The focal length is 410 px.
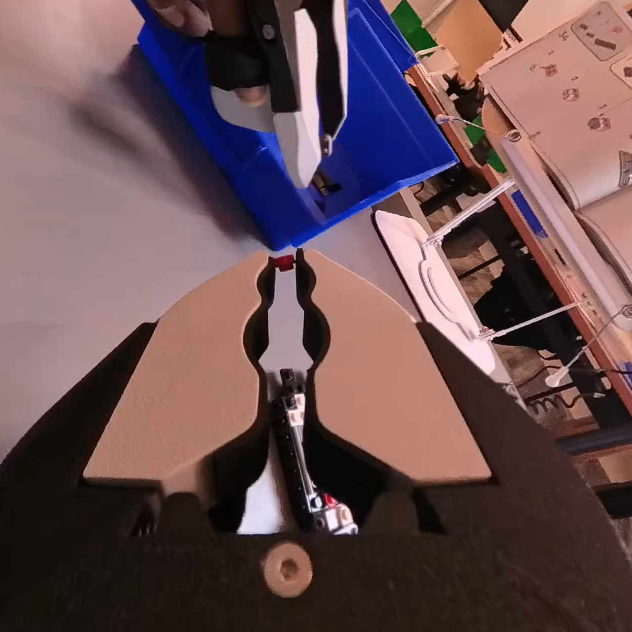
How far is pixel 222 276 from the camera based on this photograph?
110 millimetres

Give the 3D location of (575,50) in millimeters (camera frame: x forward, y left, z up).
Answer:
(396, -250, 261)

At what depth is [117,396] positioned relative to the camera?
0.249 feet

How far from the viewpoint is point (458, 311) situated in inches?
21.02

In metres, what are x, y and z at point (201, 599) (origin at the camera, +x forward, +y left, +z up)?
(0.049, 0.014, -0.032)

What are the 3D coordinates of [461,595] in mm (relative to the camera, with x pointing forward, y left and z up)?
(52, -16, -32)

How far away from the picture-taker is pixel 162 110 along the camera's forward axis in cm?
26.2

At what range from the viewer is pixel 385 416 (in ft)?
0.251

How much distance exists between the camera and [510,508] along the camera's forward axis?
6.5cm

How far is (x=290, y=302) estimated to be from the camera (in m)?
0.280

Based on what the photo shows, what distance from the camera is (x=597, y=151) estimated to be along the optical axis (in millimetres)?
371

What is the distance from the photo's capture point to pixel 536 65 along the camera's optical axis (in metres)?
0.410
